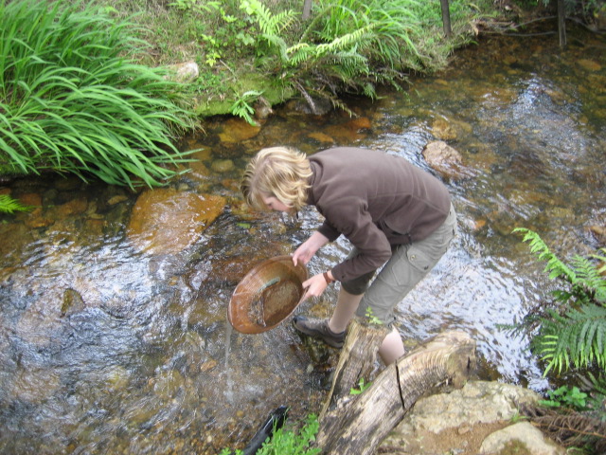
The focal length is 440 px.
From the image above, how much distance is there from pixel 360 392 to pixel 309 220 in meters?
1.90

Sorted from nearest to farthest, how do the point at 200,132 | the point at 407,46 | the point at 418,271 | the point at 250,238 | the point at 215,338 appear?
1. the point at 418,271
2. the point at 215,338
3. the point at 250,238
4. the point at 200,132
5. the point at 407,46

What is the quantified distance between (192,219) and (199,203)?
20cm

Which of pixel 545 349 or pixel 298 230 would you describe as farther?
pixel 298 230

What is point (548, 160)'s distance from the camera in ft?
14.1

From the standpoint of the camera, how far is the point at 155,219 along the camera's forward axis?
347 cm

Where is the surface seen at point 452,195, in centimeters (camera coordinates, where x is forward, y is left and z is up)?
(385, -132, 28)

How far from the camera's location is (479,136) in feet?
15.0

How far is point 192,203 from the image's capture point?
3643mm

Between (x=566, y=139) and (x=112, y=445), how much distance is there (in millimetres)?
4840

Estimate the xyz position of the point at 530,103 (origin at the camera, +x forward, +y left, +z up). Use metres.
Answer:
(5.10, -2.67, 1.45)

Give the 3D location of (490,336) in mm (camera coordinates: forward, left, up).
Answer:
(2816, -1216, -701)

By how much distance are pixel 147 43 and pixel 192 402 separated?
3165mm

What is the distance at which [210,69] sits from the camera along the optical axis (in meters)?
4.50

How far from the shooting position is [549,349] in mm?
2285

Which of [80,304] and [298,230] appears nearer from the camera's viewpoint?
[80,304]

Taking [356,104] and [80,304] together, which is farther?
[356,104]

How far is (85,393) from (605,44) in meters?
7.77

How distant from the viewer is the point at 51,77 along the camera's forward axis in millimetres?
3242

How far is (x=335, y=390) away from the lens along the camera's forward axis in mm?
2021

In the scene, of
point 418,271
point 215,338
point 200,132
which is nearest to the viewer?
point 418,271

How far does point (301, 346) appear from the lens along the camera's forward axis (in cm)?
274

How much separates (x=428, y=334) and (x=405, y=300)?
11.3 inches
